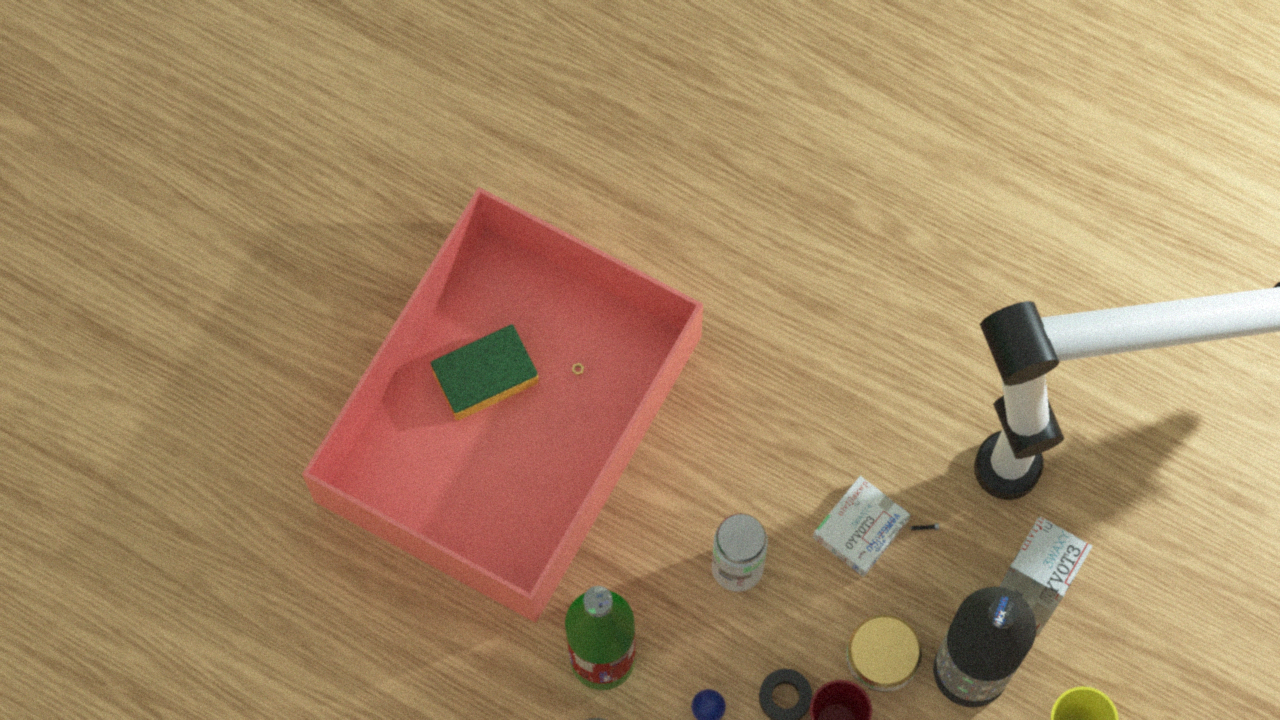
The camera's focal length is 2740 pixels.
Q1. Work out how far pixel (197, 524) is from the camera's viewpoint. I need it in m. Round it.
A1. 3.2 meters

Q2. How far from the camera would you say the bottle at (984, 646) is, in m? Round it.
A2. 2.9 meters

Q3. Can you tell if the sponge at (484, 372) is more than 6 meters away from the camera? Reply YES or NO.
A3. NO

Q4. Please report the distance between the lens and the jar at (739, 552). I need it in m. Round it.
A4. 3.1 meters

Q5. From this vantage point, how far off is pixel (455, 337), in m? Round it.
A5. 3.3 meters

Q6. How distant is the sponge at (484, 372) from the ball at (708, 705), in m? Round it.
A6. 0.5 meters

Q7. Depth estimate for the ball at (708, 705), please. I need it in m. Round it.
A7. 3.1 meters

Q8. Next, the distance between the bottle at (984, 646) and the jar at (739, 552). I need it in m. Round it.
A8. 0.3 meters

